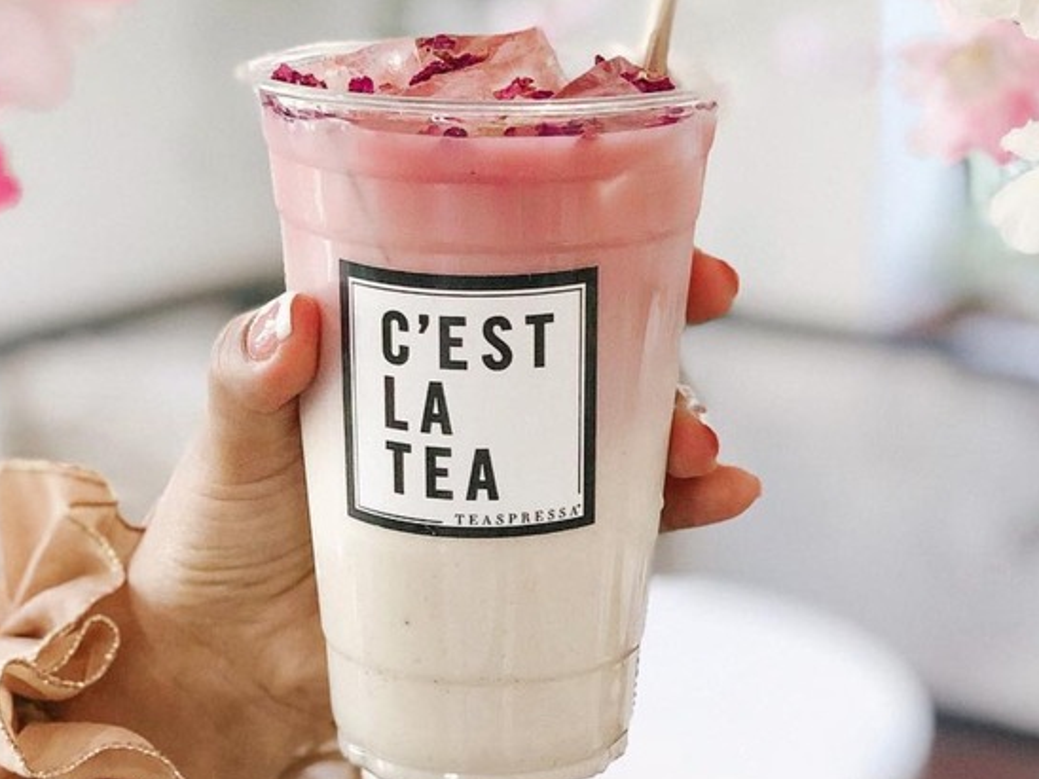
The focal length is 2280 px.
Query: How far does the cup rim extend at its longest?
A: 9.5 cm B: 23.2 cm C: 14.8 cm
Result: A
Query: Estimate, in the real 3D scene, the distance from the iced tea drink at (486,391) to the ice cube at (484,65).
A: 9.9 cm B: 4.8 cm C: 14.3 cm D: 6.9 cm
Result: D
